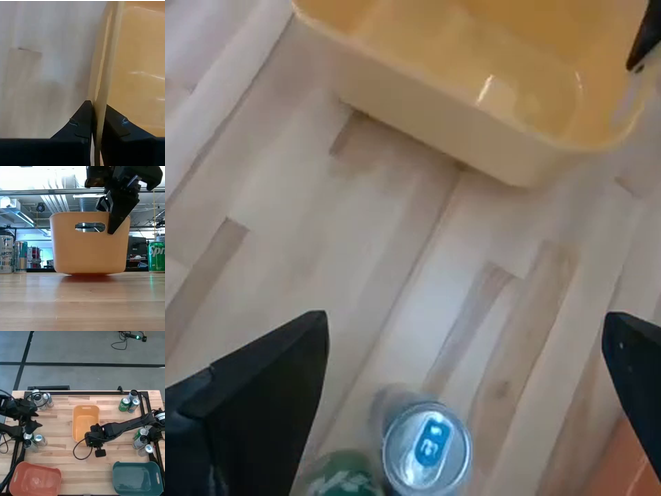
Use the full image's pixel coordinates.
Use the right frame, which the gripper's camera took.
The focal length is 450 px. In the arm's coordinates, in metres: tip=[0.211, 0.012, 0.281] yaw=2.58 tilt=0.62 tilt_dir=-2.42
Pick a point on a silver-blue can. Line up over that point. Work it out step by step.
Silver-blue can: at (427, 444)
Going straight down, the gripper lands at: (377, 352)
Offset right in the picture ≈ 0.024 m
Offset up in the picture ≈ -0.057 m
Picture right, in the arm's axes = (cos(yaw), sin(yaw)) = (cos(2.58), sin(2.58)) = (-0.846, 0.533)
Picture up, in the arm's axes = (-sin(yaw), cos(yaw)) = (-0.533, -0.846)
Move = offset right × picture right + offset up × picture up = 0.024 × (-0.846, 0.533) + (-0.057) × (-0.533, -0.846) = (0.010, 0.061) m
Goal = tip + move = (0.211, 0.012) + (0.010, 0.061) = (0.221, 0.073) m
Length of the move = √(0.010² + 0.061²) = 0.062 m
Lined up to begin with (within 0.02 m)? 0.062 ≥ 0.02, so no
